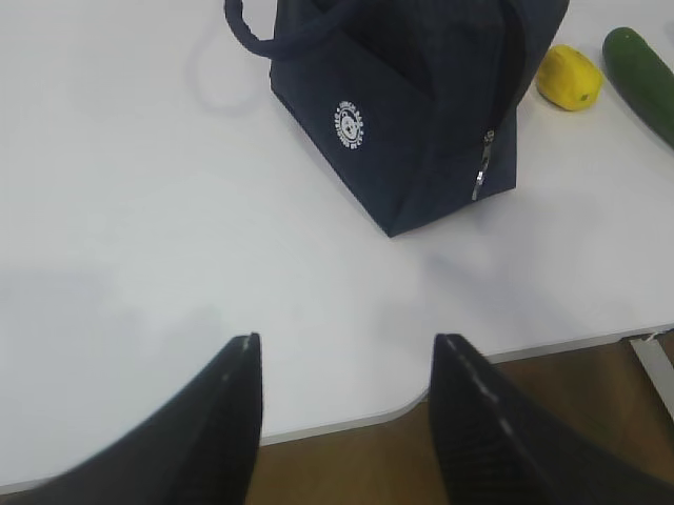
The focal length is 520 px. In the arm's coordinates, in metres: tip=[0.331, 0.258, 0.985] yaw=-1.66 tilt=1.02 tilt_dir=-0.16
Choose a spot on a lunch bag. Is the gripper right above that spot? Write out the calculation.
Lunch bag: at (411, 116)
Going straight down, the gripper lands: below the picture
Gap right in the picture: about 0.041 m
Gap up in the picture: about 0.169 m
Picture right, in the arm's axes = (cos(yaw), sin(yaw)) = (cos(-1.66), sin(-1.66)) = (-0.089, -0.996)
Picture up, in the arm's axes = (-sin(yaw), cos(yaw)) = (0.996, -0.089)
Move = gap right * picture right + gap up * picture up = 0.041 * (-0.089, -0.996) + 0.169 * (0.996, -0.089) = (0.165, -0.056) m
Target = tip + move = (0.331, 0.258) + (0.165, -0.056) = (0.496, 0.202) m
Length of the move = sqrt(0.165^2 + (-0.056)^2) = 0.174 m
Lined up (within 0.02 m)? 0.174 >= 0.02, so no
